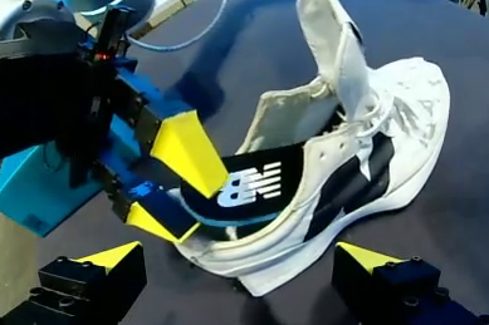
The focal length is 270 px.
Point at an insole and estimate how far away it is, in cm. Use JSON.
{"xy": [260, 187], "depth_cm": 17.1}
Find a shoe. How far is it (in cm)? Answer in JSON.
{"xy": [341, 147], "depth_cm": 17.1}
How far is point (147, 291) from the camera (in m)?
0.260
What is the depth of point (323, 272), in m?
0.206
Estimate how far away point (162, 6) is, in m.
1.473
